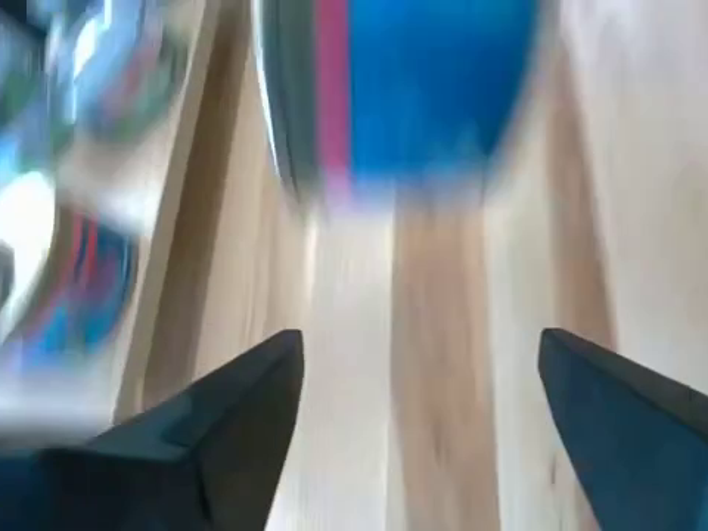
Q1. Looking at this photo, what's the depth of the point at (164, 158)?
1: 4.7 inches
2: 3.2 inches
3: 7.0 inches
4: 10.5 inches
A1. 4

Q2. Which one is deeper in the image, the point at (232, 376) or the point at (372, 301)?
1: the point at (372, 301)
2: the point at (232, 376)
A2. 1

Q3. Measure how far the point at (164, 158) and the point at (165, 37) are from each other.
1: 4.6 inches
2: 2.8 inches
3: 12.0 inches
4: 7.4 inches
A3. 2

